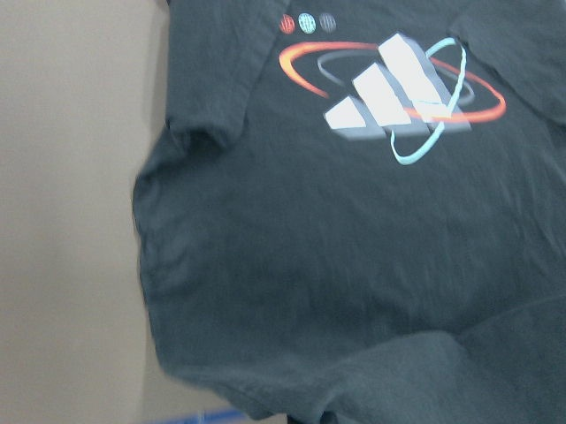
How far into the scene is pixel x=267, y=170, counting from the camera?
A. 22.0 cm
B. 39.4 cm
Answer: B. 39.4 cm
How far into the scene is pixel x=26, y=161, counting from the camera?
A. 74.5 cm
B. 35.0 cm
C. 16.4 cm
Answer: B. 35.0 cm
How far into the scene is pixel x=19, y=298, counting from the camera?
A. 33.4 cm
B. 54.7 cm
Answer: A. 33.4 cm
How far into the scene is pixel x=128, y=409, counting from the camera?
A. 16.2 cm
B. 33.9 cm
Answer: B. 33.9 cm
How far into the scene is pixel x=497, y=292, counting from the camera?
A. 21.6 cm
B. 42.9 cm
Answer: B. 42.9 cm
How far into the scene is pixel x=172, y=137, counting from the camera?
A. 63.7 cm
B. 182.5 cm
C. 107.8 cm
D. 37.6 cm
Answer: D. 37.6 cm
